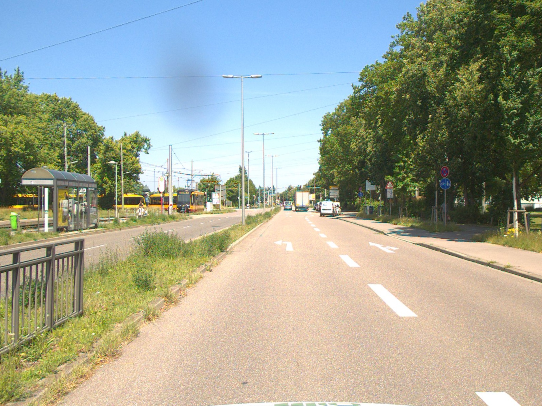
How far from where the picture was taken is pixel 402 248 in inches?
778

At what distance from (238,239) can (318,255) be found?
5.74 meters

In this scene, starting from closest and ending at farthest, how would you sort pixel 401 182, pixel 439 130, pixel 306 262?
pixel 306 262, pixel 439 130, pixel 401 182

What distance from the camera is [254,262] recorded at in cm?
1451

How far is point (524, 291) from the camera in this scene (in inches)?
383

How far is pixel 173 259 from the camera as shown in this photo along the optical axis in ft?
43.9

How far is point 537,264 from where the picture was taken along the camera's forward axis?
13.3 meters

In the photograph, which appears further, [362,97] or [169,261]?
[362,97]

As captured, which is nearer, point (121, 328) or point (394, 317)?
point (121, 328)

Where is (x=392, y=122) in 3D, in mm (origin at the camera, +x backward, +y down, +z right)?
(-46777, -6567, 10458)

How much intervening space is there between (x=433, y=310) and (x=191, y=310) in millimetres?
3490

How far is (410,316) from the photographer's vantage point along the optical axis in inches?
293

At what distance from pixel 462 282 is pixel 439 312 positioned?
10.9 ft

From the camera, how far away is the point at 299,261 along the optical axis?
14606mm

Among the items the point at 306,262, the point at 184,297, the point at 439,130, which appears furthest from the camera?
the point at 439,130

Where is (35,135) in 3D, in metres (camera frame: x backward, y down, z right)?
(-80.28, -9.33, -34.03)

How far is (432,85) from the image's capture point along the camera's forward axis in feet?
113

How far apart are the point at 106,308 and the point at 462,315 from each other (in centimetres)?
470

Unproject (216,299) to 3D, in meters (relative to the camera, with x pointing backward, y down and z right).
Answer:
(-8.78, 1.47, -0.87)

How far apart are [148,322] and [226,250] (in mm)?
9385

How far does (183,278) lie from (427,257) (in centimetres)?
857

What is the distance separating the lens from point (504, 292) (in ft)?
31.4
